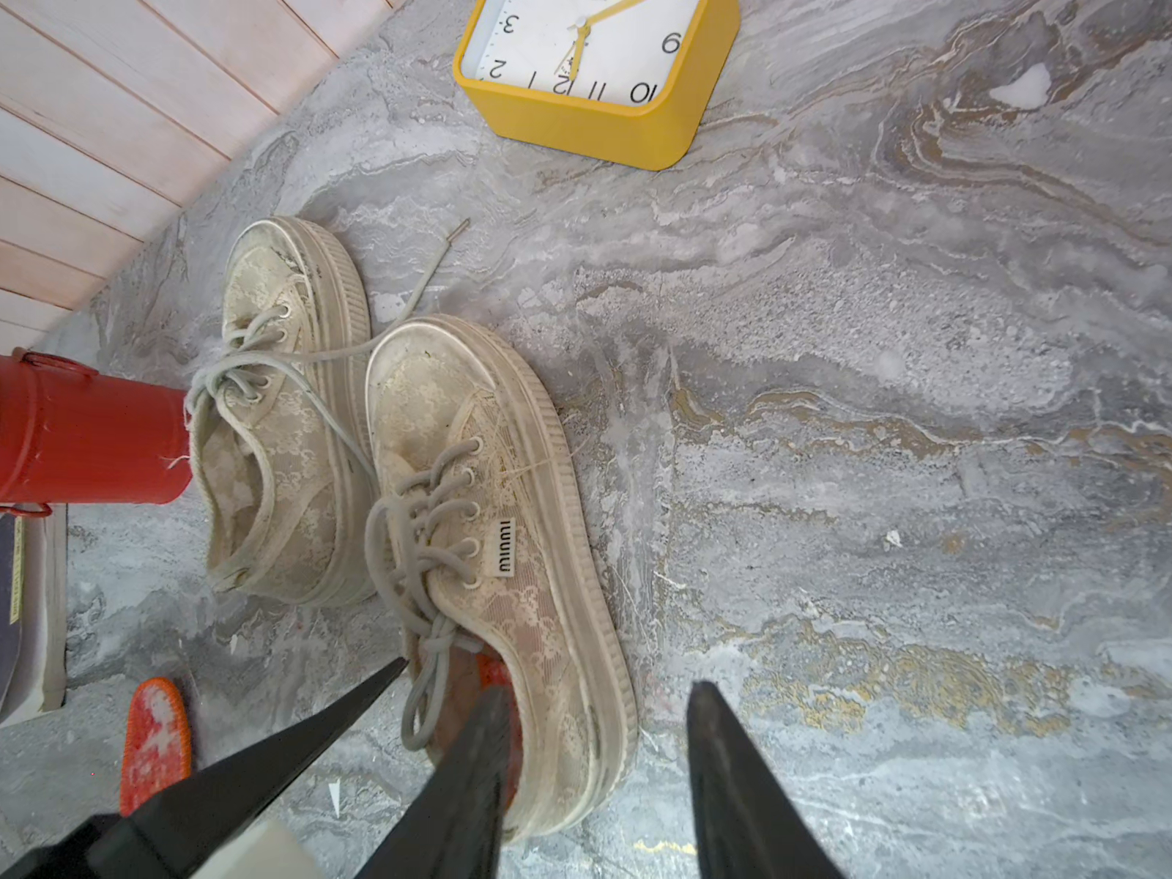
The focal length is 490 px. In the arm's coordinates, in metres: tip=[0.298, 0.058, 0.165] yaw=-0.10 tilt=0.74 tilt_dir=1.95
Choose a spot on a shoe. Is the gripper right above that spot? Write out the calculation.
Shoe: at (491, 584)
Where the gripper would land: (731, 605)
Gap right in the picture: about -0.097 m
Gap up in the picture: about 0.010 m
Picture right, in the arm's axes = (cos(yaw), sin(yaw)) = (cos(-0.10), sin(-0.10)) = (0.995, -0.100)
Picture up, in the arm's axes = (-sin(yaw), cos(yaw)) = (0.100, 0.995)
Move = gap right * picture right + gap up * picture up = -0.097 * (0.995, -0.100) + 0.010 * (0.100, 0.995) = (-0.096, 0.020) m
Target = tip + move = (0.298, 0.058) + (-0.096, 0.020) = (0.202, 0.078) m
Distance to move = sqrt((-0.096)^2 + 0.020^2) = 0.098 m
Lined up (within 0.02 m)? 0.098 >= 0.02, so no
